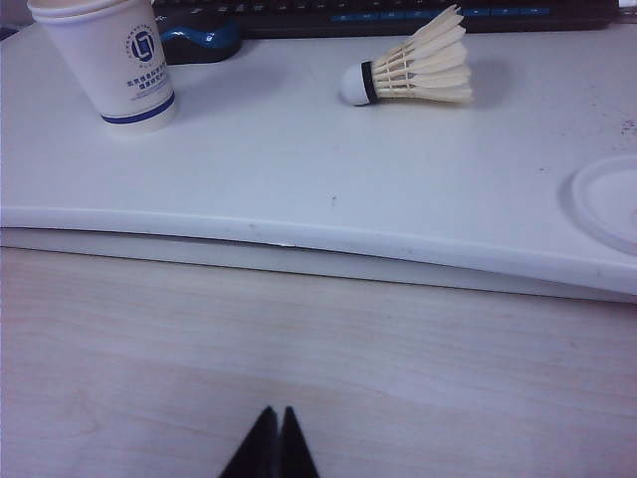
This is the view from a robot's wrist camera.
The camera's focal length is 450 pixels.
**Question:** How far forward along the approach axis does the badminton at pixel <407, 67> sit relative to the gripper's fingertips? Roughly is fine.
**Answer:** ~25 centimetres

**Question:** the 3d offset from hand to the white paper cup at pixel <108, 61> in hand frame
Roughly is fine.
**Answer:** 13 centimetres to the left, then 3 centimetres up, then 24 centimetres forward

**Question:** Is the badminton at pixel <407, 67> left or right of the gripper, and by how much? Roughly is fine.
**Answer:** 6 centimetres to the right

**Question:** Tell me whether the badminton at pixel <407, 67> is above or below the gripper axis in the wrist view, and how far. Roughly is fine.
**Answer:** 2 centimetres up

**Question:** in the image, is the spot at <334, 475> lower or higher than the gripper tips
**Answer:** lower

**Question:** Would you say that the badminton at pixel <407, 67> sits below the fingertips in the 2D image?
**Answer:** no

